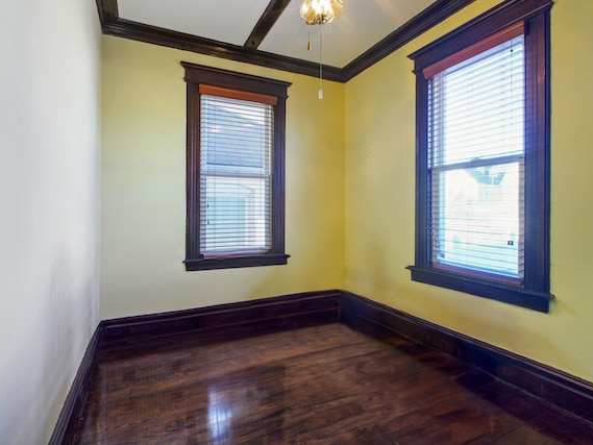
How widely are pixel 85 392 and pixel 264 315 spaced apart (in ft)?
5.33

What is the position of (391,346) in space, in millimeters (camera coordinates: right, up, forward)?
(792, -1032, 2710)

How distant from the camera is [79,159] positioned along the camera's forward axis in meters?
1.99

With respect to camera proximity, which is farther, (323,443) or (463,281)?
(463,281)

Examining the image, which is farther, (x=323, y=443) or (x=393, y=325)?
(x=393, y=325)

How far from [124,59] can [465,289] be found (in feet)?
10.9

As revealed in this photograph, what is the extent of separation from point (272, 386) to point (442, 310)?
1442 mm

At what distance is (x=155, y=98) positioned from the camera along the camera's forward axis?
2.96 metres

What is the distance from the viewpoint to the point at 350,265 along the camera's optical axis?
3707mm

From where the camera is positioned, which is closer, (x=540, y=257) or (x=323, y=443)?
(x=323, y=443)

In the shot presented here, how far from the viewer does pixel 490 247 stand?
2.24 meters

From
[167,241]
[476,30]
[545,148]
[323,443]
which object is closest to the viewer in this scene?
[323,443]

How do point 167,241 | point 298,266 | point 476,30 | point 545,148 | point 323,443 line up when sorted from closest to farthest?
1. point 323,443
2. point 545,148
3. point 476,30
4. point 167,241
5. point 298,266

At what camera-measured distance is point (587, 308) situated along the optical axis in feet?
5.70

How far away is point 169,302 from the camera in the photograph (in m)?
3.04

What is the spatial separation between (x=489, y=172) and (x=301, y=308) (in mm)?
2231

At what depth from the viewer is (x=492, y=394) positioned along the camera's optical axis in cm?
196

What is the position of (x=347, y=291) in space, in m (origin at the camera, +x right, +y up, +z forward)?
(0.58, -0.78, 3.72)

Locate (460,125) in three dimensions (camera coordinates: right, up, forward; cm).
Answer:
(124, 73, 245)

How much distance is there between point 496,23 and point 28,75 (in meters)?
2.59

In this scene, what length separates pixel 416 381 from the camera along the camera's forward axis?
213 cm

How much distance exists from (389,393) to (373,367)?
1.18 ft

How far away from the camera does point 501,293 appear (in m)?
2.13
